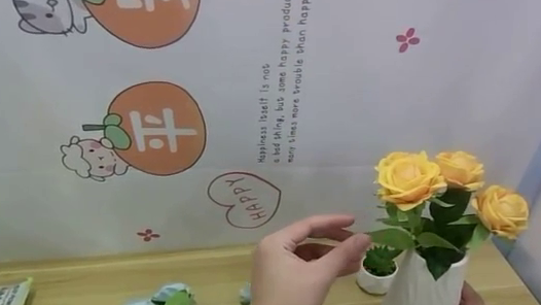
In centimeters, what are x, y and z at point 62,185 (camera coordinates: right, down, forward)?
(-29.5, 5.4, 70.1)

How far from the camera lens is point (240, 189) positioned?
29.44 inches

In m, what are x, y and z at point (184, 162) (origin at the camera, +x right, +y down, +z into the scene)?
(-0.121, 0.017, 0.695)

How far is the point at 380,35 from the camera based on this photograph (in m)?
0.613

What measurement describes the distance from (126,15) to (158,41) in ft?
0.144

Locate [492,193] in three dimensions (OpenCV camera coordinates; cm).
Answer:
(19.9, 4.2, 43.2)

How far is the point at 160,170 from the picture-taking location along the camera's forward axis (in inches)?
27.48

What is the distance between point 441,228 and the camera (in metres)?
0.477

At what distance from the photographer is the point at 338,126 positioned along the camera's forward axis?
683mm

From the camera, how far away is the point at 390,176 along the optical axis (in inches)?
16.33

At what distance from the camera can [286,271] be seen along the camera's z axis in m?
0.434

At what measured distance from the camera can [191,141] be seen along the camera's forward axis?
26.41 inches

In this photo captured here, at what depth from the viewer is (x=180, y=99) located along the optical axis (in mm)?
633

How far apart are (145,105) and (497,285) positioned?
62.6 cm
